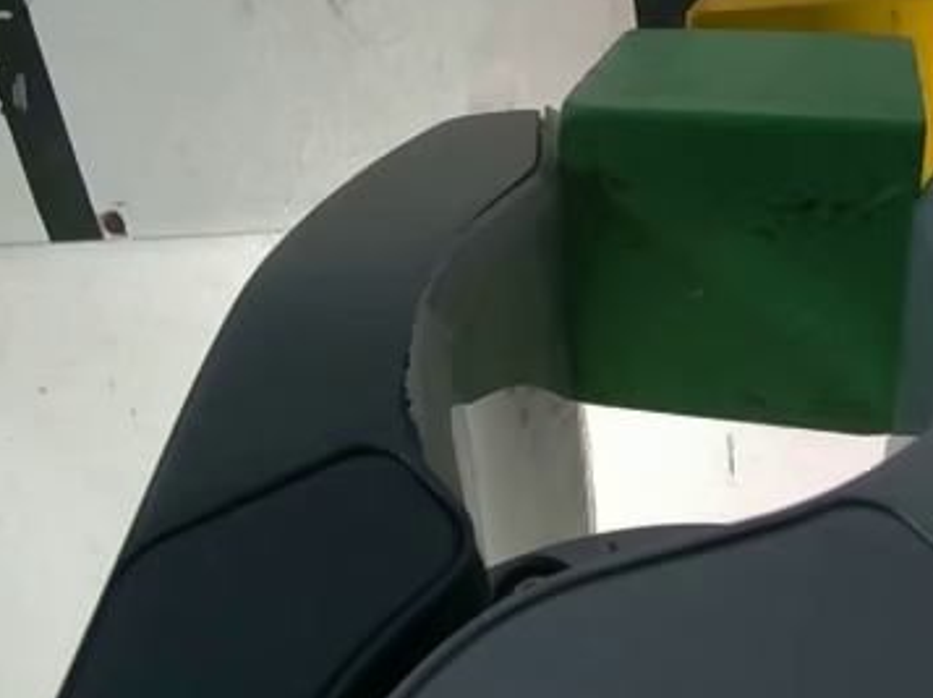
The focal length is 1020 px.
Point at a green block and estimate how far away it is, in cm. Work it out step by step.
Position in the image: (738, 166)
Endpoints: (562, 217), (904, 236)
Apparent size = √((904 − 562)² + (236 − 217)²) = 343 px
Actual size ≈ 3.5 cm
Depth = focal length × actual size ÷ apparent size = 1020 × 3.5 ÷ 343 = 10.4 cm
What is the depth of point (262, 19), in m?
0.266
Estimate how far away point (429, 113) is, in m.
0.265
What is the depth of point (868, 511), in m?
0.062
